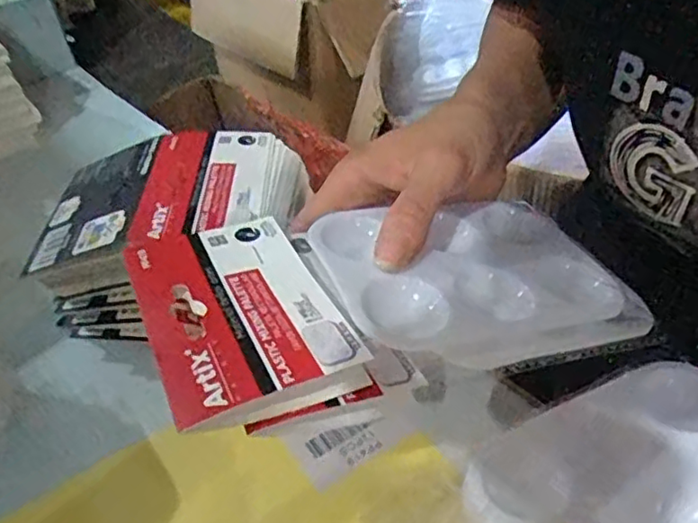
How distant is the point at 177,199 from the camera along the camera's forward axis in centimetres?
33.2

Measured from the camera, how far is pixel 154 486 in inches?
12.10

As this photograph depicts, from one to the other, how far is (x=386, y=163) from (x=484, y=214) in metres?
0.06

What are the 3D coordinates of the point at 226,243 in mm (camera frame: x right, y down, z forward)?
(-51, -8, 262)

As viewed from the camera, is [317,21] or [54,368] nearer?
[54,368]

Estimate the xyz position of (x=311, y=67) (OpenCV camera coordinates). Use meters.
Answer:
(-0.079, -0.409, 1.338)

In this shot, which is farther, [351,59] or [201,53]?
[201,53]

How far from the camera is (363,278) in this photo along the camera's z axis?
0.25 metres

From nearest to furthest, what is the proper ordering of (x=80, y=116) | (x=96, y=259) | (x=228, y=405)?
1. (x=228, y=405)
2. (x=96, y=259)
3. (x=80, y=116)

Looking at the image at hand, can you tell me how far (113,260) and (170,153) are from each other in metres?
0.08

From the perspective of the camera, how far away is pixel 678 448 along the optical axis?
9.88 inches

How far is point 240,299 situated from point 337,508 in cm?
12.1

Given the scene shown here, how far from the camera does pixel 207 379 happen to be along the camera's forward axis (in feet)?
0.65

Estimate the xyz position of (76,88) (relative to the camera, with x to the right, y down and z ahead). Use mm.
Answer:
(-274, -174, 636)

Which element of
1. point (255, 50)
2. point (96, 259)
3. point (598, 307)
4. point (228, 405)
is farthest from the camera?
point (255, 50)

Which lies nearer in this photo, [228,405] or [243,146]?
[228,405]

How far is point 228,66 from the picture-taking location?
1.73 m

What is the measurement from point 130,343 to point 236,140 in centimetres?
13.2

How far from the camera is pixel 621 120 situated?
27.9 cm

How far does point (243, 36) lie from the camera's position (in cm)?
179.2

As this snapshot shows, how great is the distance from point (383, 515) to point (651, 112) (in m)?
0.21

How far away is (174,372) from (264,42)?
1793 mm

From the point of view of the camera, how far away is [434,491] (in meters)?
0.28
